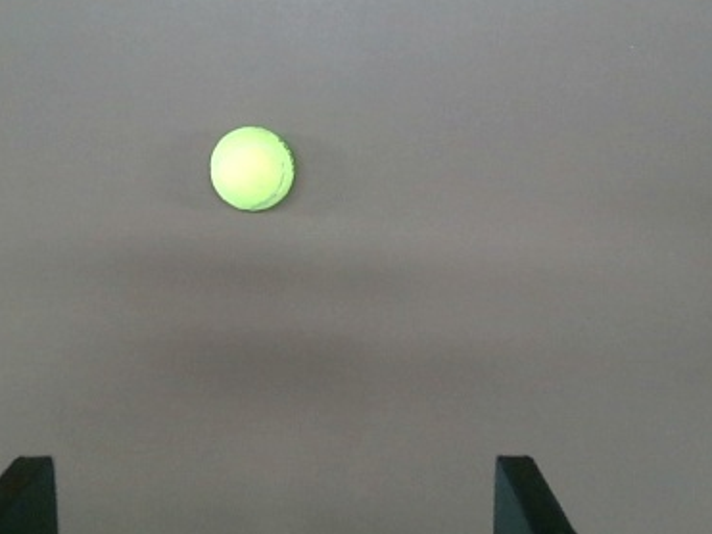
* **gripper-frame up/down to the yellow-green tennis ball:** 4.7 cm up
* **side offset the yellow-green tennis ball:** 4.5 cm to the left
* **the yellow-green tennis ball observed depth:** 56.4 cm
